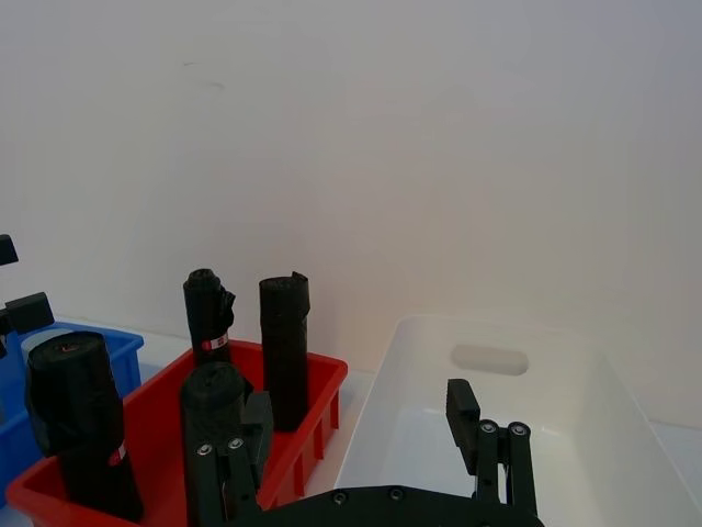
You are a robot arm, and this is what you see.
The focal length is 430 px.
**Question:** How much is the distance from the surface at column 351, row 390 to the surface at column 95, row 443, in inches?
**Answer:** 11.8

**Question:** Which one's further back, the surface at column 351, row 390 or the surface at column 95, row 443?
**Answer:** surface at column 351, row 390

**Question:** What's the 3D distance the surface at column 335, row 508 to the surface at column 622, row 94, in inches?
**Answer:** 17.1

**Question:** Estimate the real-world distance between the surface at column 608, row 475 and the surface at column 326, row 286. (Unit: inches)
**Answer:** 13.6

